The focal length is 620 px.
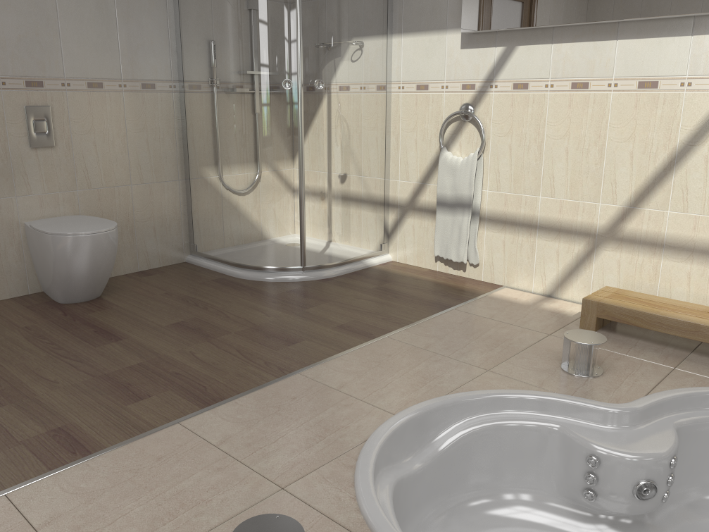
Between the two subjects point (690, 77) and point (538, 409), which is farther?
point (690, 77)

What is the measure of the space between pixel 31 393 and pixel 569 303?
238 cm

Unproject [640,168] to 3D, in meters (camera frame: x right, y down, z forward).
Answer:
(1.27, -0.44, 2.78)

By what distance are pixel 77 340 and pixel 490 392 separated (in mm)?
1681

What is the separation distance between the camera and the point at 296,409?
202cm

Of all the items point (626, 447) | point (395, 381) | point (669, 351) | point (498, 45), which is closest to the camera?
point (626, 447)

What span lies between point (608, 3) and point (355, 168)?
1.50 metres

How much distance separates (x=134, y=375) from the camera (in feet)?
7.43

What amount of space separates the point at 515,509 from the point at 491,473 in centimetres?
14

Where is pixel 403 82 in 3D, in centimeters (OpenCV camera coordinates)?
(28, -105, 358)

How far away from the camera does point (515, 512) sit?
209cm

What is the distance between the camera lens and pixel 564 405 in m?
2.06

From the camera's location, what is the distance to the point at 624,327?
2.77 meters

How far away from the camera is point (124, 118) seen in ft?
11.1

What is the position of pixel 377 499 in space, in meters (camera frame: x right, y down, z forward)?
(0.06, 0.58, 1.54)

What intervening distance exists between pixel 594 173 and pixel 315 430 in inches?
73.3

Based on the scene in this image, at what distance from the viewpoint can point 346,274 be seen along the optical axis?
358cm

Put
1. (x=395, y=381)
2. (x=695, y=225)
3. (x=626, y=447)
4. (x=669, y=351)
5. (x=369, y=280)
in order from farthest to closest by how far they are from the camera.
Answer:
(x=369, y=280) > (x=695, y=225) > (x=669, y=351) > (x=395, y=381) > (x=626, y=447)

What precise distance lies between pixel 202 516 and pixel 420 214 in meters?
2.47

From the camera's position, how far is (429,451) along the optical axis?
2.00 meters

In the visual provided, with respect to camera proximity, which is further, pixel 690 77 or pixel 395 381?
pixel 690 77

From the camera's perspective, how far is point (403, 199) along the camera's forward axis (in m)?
3.73

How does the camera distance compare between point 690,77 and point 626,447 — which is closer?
point 626,447
